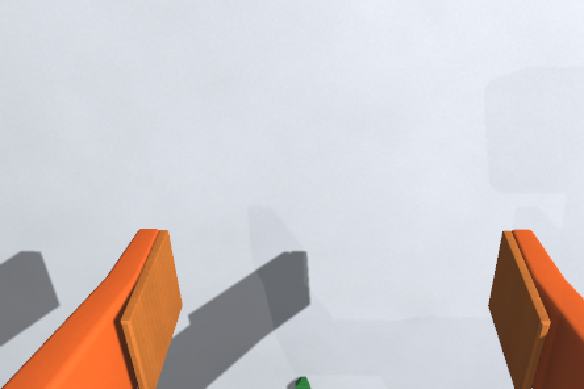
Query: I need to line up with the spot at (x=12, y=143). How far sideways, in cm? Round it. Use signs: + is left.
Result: 10
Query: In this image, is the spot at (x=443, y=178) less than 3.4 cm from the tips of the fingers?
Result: no
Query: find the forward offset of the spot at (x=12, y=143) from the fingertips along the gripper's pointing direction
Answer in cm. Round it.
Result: 5
